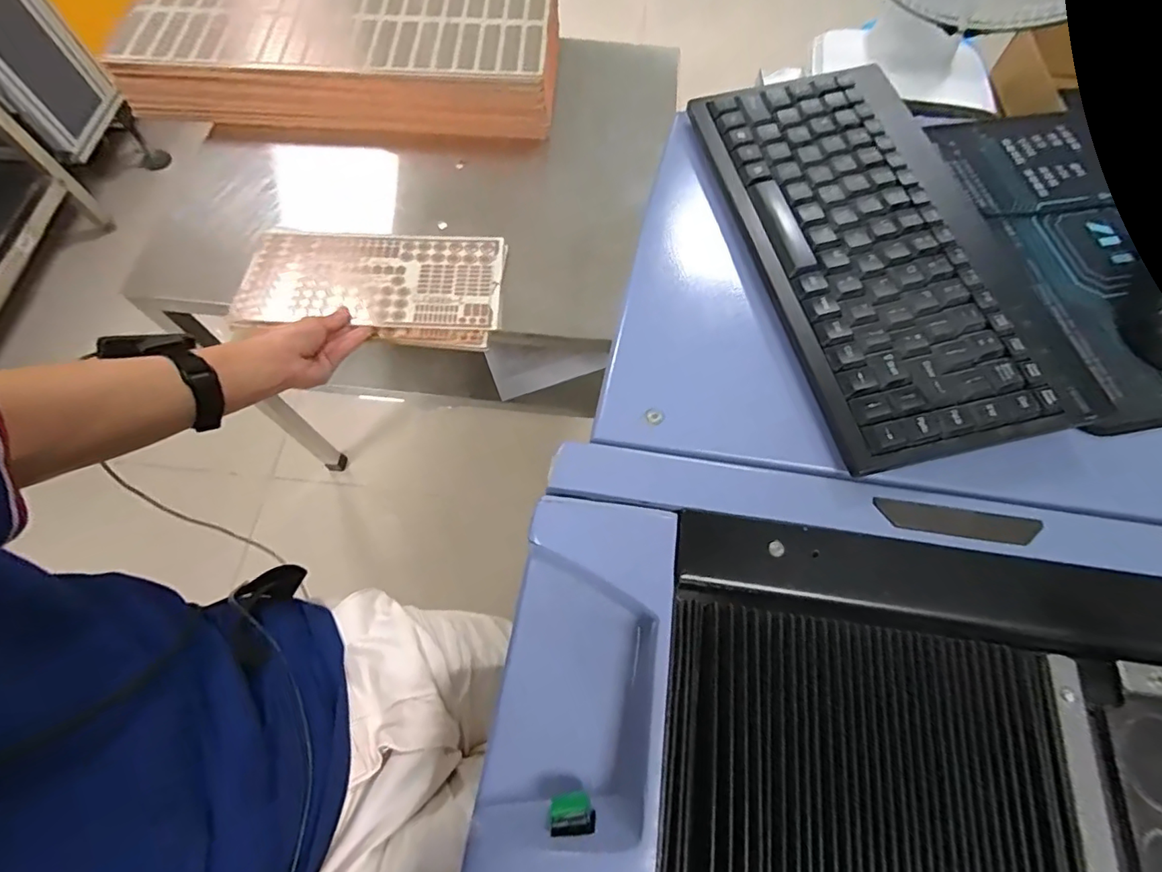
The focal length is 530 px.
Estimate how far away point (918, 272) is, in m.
0.324
